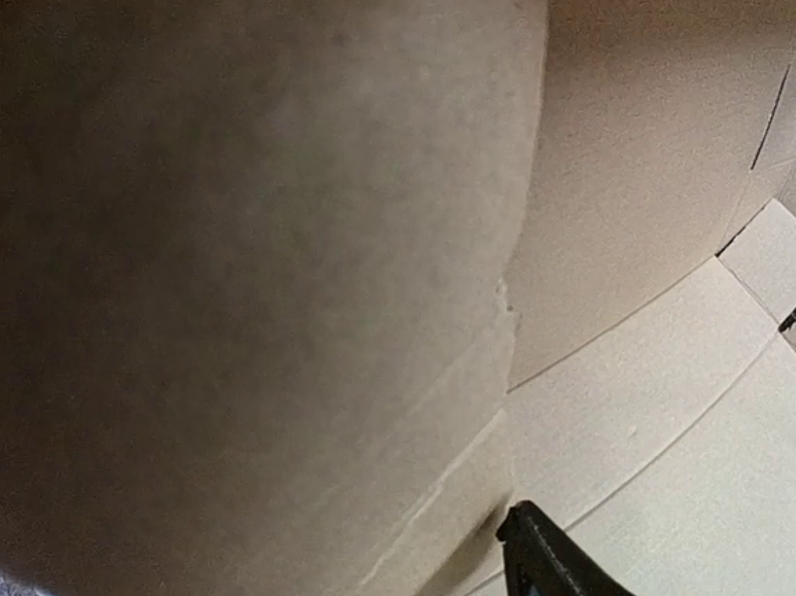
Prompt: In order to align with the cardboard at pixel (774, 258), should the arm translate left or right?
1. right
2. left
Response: 1

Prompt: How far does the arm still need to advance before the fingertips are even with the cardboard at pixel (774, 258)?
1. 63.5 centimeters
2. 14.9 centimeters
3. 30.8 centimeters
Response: 2

